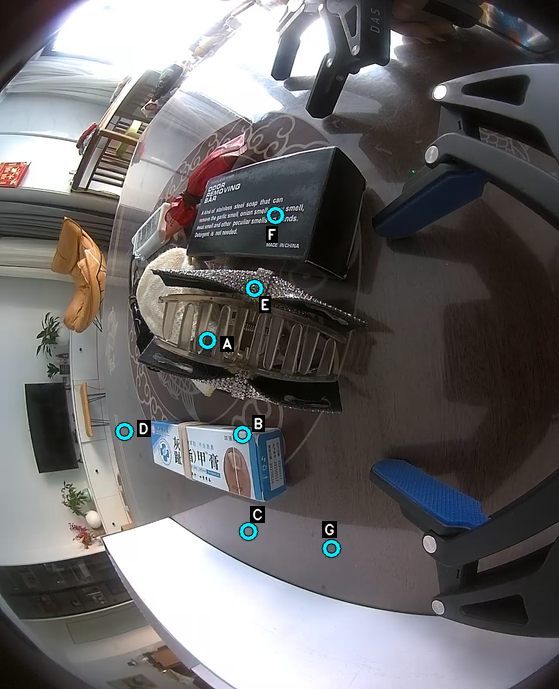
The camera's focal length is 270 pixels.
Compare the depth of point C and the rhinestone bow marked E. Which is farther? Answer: point C
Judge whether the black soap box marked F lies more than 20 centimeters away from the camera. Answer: No.
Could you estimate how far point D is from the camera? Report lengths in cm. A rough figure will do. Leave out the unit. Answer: 31
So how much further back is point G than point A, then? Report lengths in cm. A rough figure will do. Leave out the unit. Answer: 3
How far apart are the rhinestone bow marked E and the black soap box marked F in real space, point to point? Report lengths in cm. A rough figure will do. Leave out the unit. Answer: 4
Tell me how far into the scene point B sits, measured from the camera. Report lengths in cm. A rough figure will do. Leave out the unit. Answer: 13
